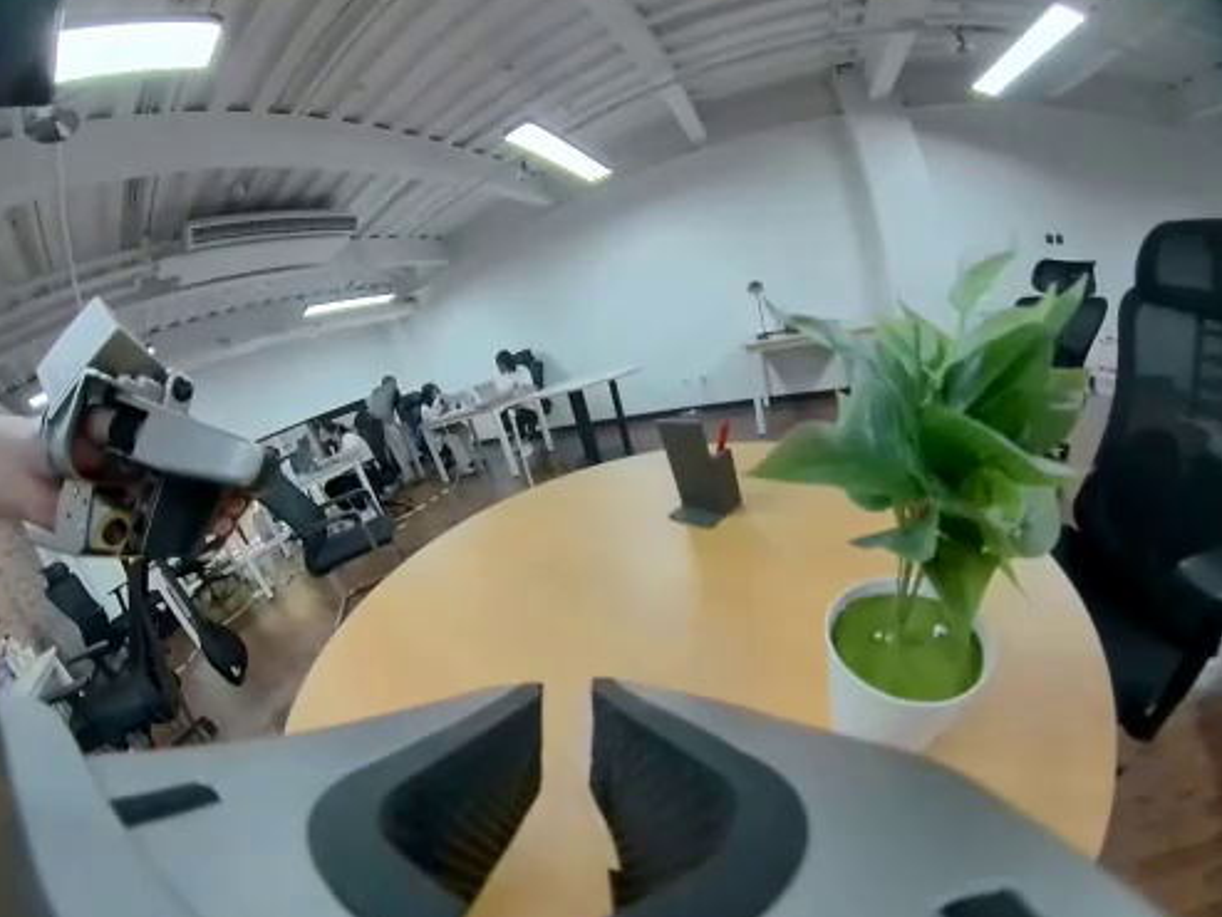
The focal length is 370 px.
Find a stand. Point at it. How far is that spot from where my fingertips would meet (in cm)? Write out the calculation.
Where the fingertips would meet: at (539, 670), depth ~ 10.7 cm
Stand: at (705, 472), depth ~ 51.7 cm
Forward = object depth - fingertip depth = 51.7 - 10.7 = 41.0 cm
Right of the fingertips ~ 21.2 cm
Down from the fingertips ~ -8.6 cm
Distance = sqrt(forward**2 + right**2 + down**2) = sqrt(41.0**2 + 21.2**2 + (-8.6)**2) = 47.0 cm
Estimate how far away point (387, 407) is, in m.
4.681
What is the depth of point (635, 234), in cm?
338.0
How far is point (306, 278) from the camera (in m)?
3.813
